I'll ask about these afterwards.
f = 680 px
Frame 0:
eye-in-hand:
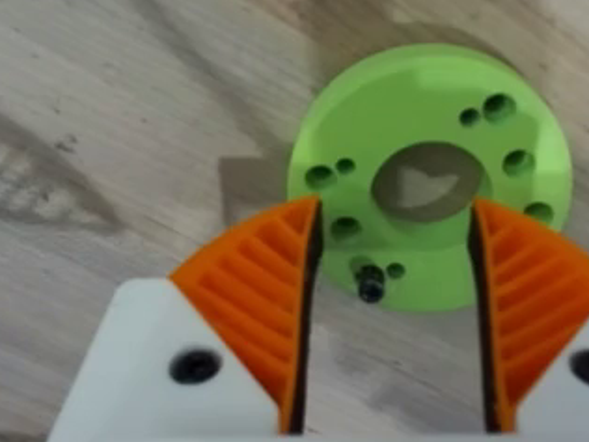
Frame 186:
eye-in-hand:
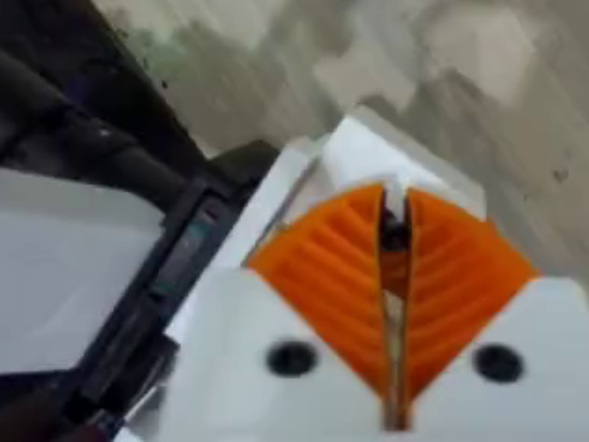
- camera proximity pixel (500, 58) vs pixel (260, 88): pixel (500, 58)
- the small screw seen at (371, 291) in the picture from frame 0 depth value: 20.6 cm
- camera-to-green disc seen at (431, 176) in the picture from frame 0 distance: 21.7 cm
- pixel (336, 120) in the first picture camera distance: 19.4 cm
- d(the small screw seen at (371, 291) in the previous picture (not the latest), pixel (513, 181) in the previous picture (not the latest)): 5.4 cm
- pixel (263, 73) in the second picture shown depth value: 39.3 cm
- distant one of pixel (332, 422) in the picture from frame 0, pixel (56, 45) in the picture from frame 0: pixel (332, 422) in the picture from frame 0
